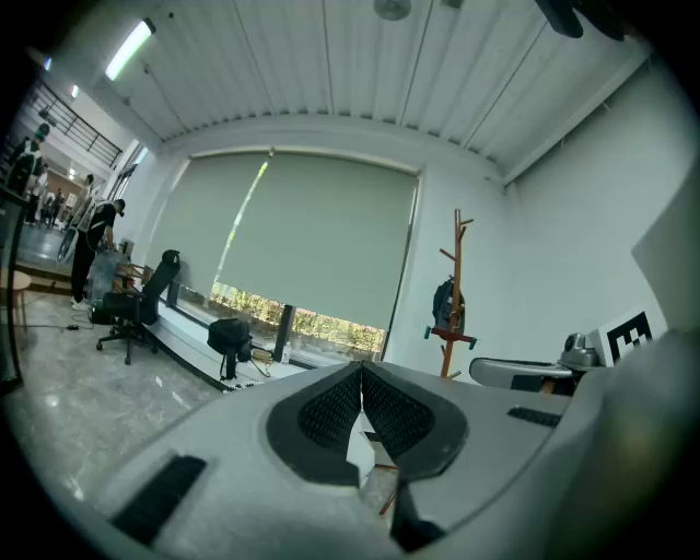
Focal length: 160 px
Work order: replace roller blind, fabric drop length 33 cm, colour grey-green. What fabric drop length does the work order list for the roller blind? The work order lists a fabric drop length of 33 cm.
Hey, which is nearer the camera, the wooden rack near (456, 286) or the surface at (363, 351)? the wooden rack near (456, 286)
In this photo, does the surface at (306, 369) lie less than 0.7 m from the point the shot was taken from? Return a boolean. false
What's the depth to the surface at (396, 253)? 1.44 m
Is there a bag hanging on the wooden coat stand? Yes, a dark bag is hanging on the coat stand.
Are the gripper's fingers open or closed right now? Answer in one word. Closed
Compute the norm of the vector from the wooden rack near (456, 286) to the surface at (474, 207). 1.10 m
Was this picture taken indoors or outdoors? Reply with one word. Indoors
